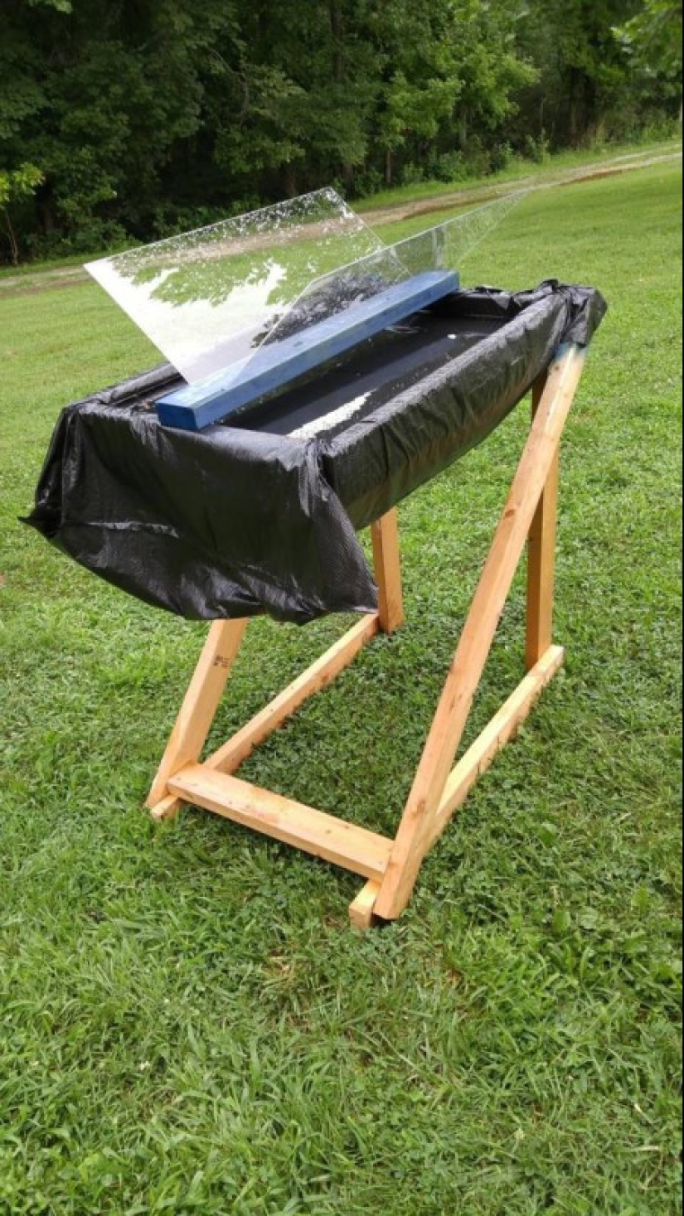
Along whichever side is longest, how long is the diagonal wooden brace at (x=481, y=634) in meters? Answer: around 1.19 m
